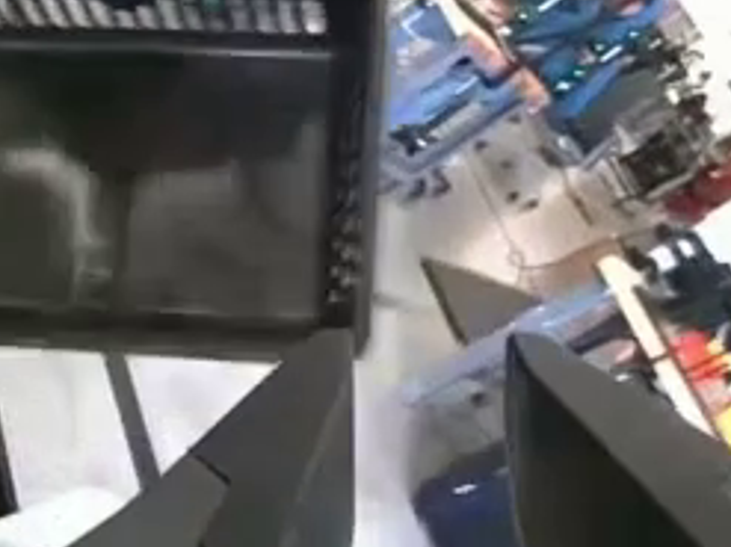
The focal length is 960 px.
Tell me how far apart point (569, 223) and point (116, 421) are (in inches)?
120.74

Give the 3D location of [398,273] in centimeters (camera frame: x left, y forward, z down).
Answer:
(-10.9, 341.4, -0.4)

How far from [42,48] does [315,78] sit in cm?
8.8

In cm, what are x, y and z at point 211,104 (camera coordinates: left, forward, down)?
(4.8, 29.2, -5.2)

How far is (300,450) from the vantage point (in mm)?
76

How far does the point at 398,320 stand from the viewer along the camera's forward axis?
3.20 meters

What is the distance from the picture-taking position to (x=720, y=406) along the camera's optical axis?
2.89 metres

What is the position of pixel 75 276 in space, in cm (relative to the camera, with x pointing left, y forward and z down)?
(8.8, 28.4, 0.1)

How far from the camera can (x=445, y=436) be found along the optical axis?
10.002ft

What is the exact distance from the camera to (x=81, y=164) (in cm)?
29.0

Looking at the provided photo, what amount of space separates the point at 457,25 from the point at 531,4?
1.981ft

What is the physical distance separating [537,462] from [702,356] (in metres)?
3.11

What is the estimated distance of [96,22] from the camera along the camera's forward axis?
0.29 metres

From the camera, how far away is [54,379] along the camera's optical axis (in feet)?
5.70

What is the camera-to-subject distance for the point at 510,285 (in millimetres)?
4200

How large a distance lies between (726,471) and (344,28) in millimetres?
235

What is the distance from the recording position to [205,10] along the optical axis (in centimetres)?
28.2
